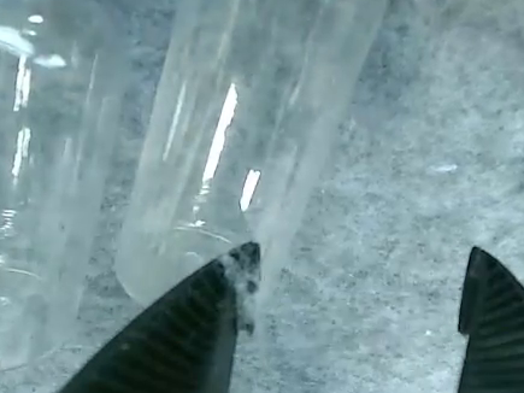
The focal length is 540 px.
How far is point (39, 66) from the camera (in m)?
0.14
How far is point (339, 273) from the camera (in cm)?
16.8
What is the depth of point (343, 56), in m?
0.14
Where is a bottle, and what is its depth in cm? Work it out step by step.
Location: (264, 76)
Endpoints: (165, 64), (335, 129)
Span in the image = √((335 − 165)² + (129 − 64)²) = 182 px
Physical span ≈ 4.9 cm
Distance = focal length × physical span / span in the image = 540 × 4.9 / 182 = 14.5 cm
